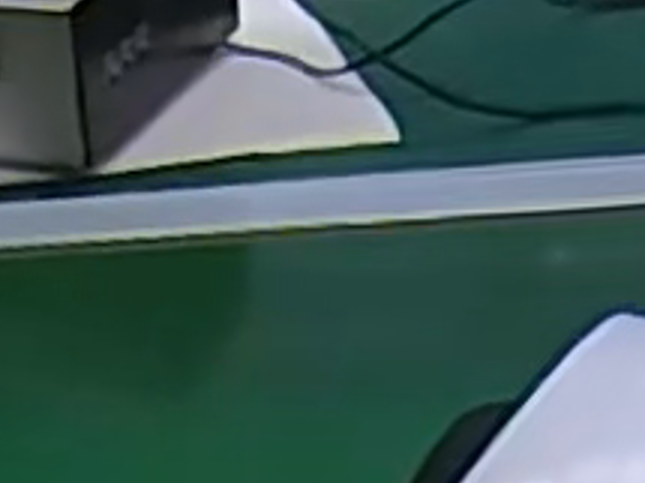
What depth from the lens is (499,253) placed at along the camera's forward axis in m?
1.308

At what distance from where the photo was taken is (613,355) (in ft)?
1.297

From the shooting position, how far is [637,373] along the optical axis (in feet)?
1.292

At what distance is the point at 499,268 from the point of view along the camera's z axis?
4.293 ft

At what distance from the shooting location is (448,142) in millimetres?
825

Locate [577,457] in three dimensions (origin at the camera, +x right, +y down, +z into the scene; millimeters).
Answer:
(50, 43, 379)

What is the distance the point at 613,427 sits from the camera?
1.258 feet

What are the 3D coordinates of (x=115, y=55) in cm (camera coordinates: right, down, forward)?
(-9.0, -8.2, 79.9)

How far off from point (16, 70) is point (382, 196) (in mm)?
178

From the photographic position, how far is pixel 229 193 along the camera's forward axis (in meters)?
0.833

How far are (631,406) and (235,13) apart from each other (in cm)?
57.9

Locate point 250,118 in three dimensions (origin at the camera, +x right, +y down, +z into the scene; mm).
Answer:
(-35, -59, 886)

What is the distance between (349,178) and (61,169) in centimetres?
13.1

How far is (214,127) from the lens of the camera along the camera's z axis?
88.3cm

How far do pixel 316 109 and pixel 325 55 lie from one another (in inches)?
1.80

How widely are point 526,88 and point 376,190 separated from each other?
0.274 ft

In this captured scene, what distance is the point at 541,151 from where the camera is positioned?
83.8 centimetres
